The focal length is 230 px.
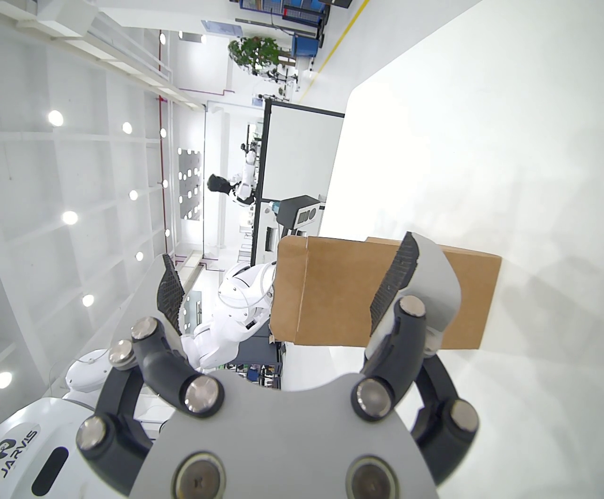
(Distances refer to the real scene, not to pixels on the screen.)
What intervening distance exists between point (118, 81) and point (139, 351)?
6.38m

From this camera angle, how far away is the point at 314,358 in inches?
94.79

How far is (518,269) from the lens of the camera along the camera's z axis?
157 millimetres

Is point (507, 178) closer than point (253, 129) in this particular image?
Yes

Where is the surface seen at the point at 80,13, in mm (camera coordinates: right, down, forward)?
(-3121, -3323, 2838)

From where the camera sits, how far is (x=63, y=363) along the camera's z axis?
11.798ft

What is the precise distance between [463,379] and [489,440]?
4.7 centimetres

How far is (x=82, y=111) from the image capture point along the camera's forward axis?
12.343 ft

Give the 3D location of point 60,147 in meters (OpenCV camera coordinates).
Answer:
(-3.794, -1.510, 3.419)

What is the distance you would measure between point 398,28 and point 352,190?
71.48 inches

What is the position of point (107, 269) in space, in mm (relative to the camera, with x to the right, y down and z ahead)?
(-3573, 537, 4218)

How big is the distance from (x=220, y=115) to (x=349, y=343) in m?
6.62

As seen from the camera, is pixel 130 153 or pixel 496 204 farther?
pixel 130 153

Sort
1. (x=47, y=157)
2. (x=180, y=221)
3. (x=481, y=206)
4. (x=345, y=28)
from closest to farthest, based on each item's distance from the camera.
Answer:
(x=481, y=206), (x=345, y=28), (x=47, y=157), (x=180, y=221)

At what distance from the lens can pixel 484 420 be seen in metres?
0.16

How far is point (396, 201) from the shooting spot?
328mm

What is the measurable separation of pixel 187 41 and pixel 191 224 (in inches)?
172.44

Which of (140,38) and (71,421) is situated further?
(140,38)

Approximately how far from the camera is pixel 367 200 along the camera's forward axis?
0.42m

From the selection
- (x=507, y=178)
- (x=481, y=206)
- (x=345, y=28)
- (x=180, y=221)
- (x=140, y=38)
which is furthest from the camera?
(x=180, y=221)

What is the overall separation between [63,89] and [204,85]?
9.147 ft

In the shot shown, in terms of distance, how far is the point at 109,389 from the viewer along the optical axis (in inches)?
2.60

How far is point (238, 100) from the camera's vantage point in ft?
17.82
